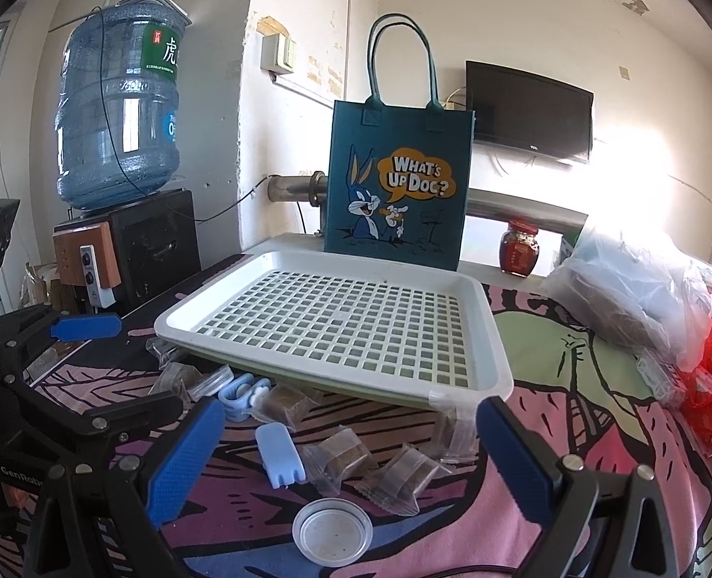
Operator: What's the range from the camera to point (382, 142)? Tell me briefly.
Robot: Roughly 0.506 m from the viewpoint.
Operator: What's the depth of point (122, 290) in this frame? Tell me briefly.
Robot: About 0.388 m.
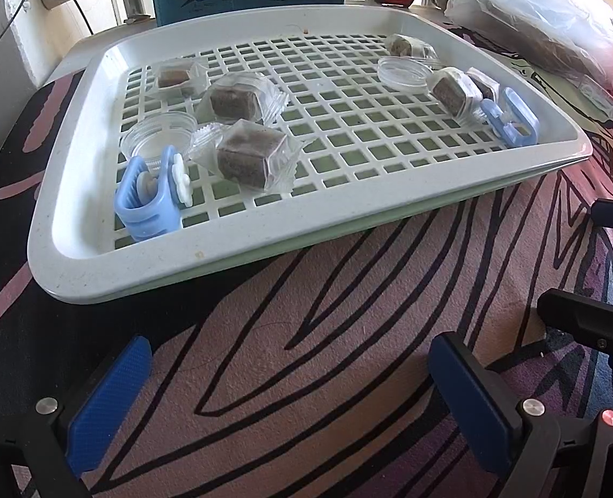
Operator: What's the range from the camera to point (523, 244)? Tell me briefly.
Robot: Roughly 0.146 m from the viewpoint.
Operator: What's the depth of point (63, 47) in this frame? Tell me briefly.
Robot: About 0.341 m.
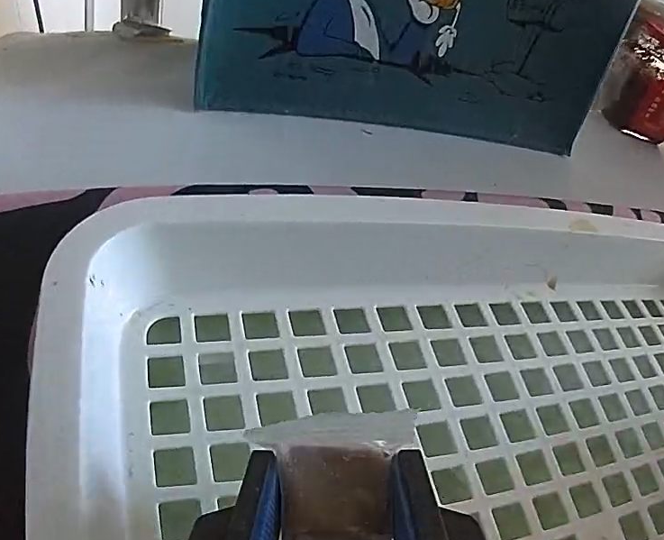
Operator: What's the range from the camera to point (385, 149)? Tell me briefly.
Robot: Roughly 0.304 m from the viewpoint.
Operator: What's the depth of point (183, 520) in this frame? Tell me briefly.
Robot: About 0.128 m.
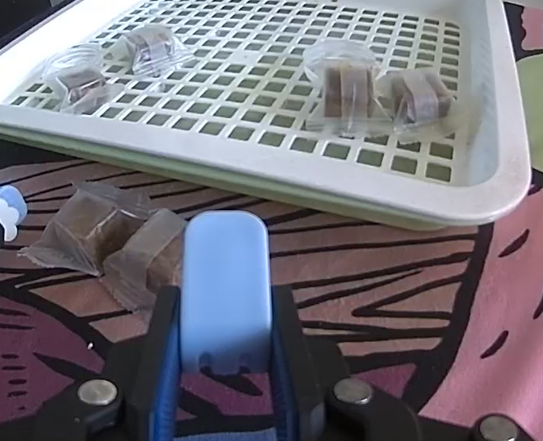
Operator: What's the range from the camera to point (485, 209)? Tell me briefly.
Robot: Roughly 0.153 m from the viewpoint.
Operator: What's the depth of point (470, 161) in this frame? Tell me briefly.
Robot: About 0.205 m.
